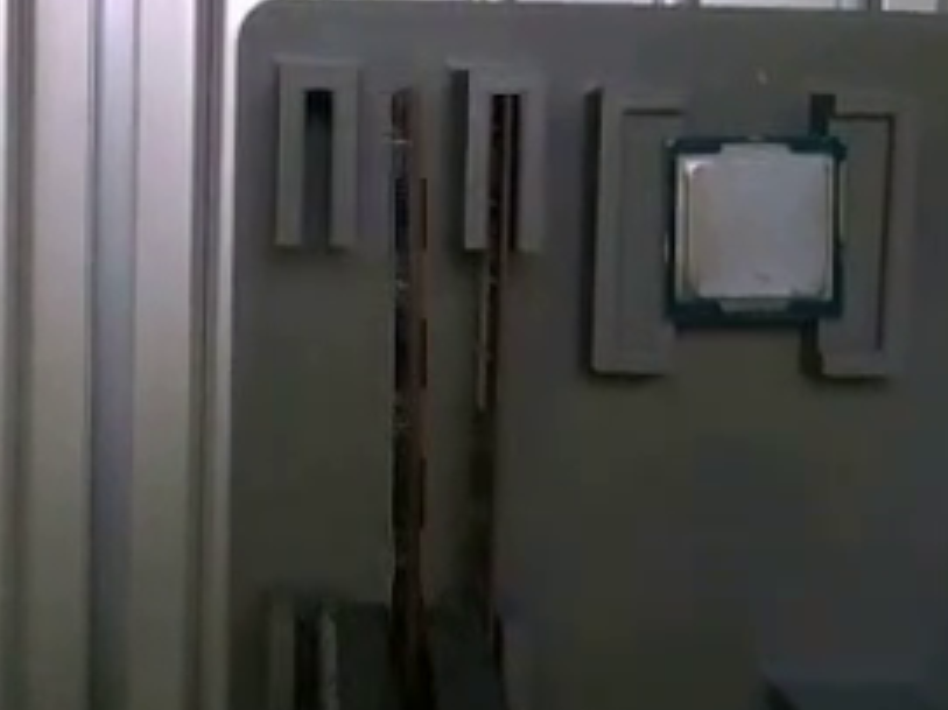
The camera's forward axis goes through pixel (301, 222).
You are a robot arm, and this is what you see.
**Give the position of the square silver processor chip in the camera frame (x right, y up, z backward), in inches.**
(3.5, 0.1, -10.8)

